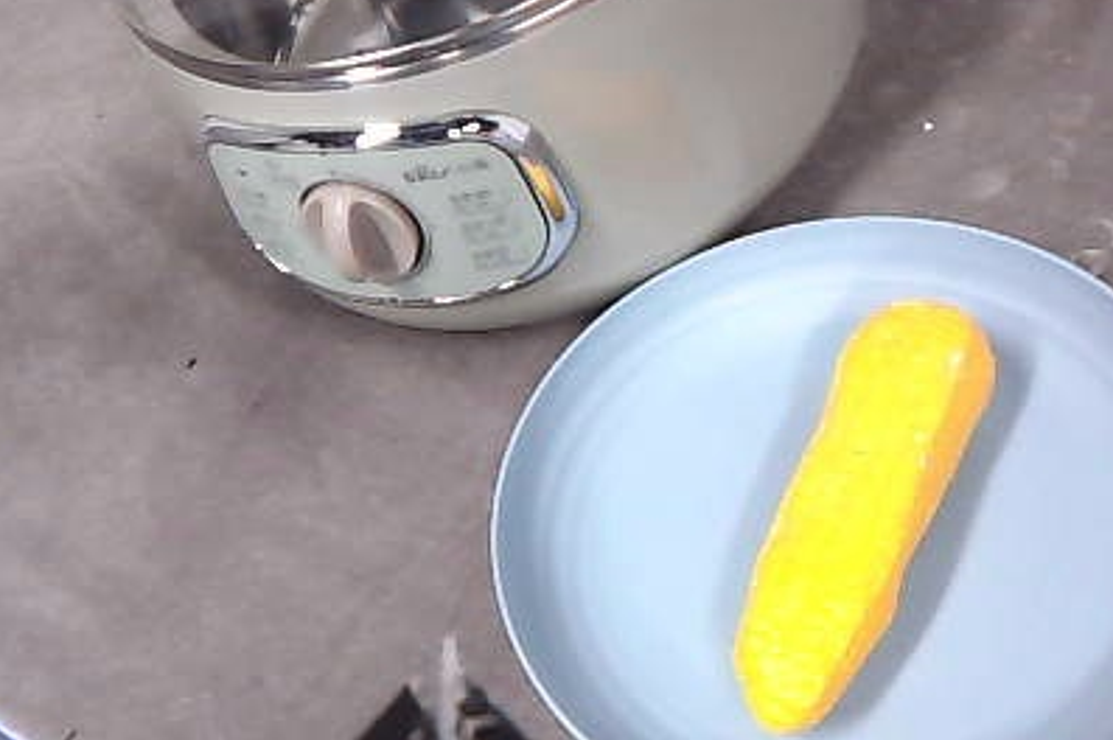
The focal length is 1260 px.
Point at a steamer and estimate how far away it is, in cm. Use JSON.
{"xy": [702, 68], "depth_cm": 36.7}
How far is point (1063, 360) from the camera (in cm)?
37.6
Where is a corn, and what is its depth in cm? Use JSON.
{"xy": [864, 517], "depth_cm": 34.0}
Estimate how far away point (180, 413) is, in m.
0.497
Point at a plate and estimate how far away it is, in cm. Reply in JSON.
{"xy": [618, 531], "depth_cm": 40.1}
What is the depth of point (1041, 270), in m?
0.378
